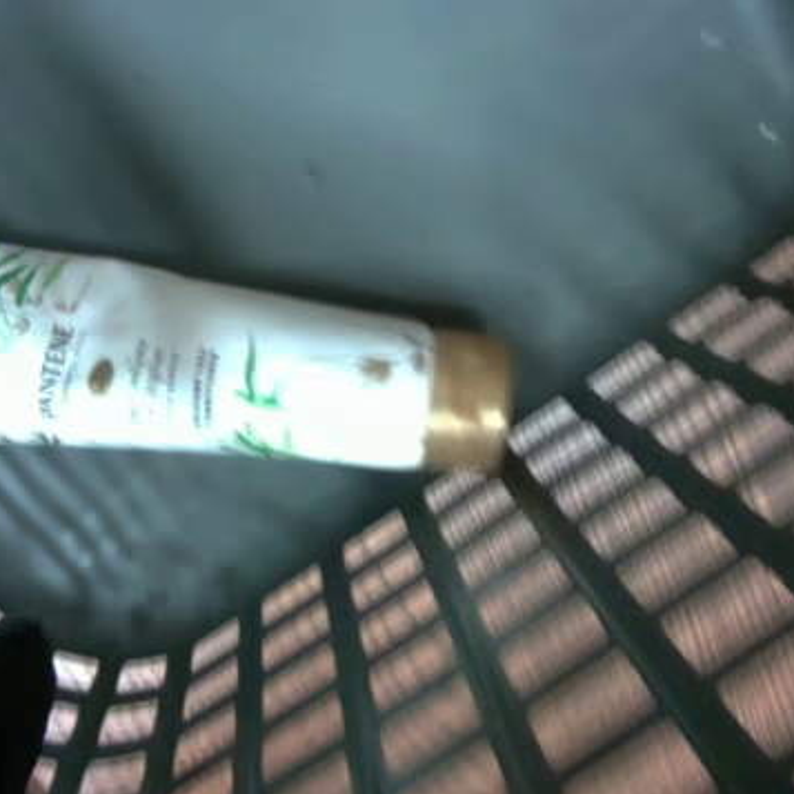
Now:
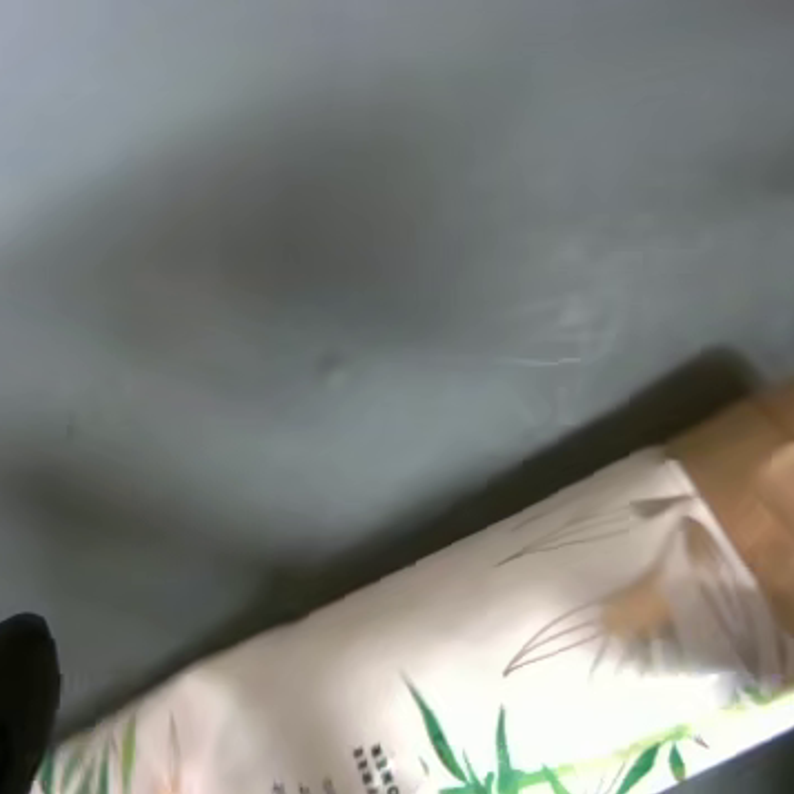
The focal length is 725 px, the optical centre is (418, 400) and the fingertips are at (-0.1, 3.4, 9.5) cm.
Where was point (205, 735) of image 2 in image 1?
[109, 294]
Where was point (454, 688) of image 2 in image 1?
[275, 352]
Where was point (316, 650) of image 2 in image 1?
[205, 297]
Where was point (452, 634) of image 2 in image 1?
[288, 331]
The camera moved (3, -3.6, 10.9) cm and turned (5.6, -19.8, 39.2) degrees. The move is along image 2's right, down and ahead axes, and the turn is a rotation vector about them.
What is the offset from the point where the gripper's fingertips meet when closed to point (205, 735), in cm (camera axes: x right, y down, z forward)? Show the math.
Match in image 1: (109, 294)
Lens distortion: small
Corrected for the turn = (109, 294) rotated by (-5.6, 19.8, -39.2) degrees = (384, 489)
Parallax in y = 489 - 735 = -246 px
Pixels from centre = 489 - 400 = 89 px
Depth = (focal length · move down - pixels from centre · move ahead) / parallax = (725 · (-3.6) - 89 · 10.9) / (-246) = (-2610 - 970.1) / (-246) = -3580.1 / (-246) = 14.6 cm
Right of the camera = (x - centre x) · depth / focal length = (205 - 418) · 14.6 / 725 = -4.3 cm
Down from the camera = (y - centre y) · depth / focal length = (735 - 400) · 14.6 / 725 = 6.7 cm
Offset = (right, down, depth) - fingertips = (-4.3, 6.7, 14.6) - (-0.1, 3.4, 9.5) = (-4.2, 3.3, 5.1) cm
Is that point where the fingertips would close? no
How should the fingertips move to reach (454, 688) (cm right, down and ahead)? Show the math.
Match in image 1: (275, 352)
Lens distortion: small
Corrected for the turn = (275, 352) rotated by (-5.6, 19.8, -39.2) degrees = (535, 436)
Parallax in y = 436 - 688 = -252 px
Pixels from centre = 436 - 400 = 36 px
Depth = (focal length · move down - pixels from centre · move ahead) / parallax = (725 · (-3.6) - 36 · 10.9) / (-252) = (-2610 - 392.4) / (-252) = -3002.4 / (-252) = 11.9 cm
Right of the camera = (x - centre x) · depth / focal length = (454 - 418) · 11.9 / 725 = 0.6 cm
Down from the camera = (y - centre y) · depth / focal length = (688 - 400) · 11.9 / 725 = 4.7 cm
Offset = (right, down, depth) - fingertips = (0.6, 4.7, 11.9) - (-0.1, 3.4, 9.5) = (0.7, 1.3, 2.4) cm
Is that point where the fingertips would close? no
